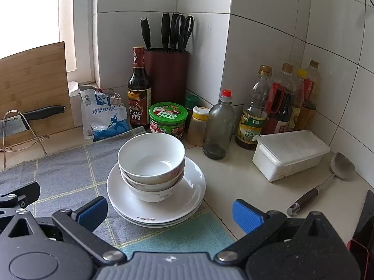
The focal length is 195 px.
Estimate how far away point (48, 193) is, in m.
0.36
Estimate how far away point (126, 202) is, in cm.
33.9
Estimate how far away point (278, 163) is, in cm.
37.8
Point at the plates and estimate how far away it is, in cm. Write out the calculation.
Position in the image: (190, 197)
Edges: (109, 198), (205, 189)
Size in pixels = √((205 - 109)² + (198 - 189)²) = 96 px
Real size ≈ 17.4 cm
Depth = focal length · real size / size in pixels = 195 · 17.4 / 96 = 35.3 cm
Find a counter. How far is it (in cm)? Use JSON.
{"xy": [243, 184], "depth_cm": 42.4}
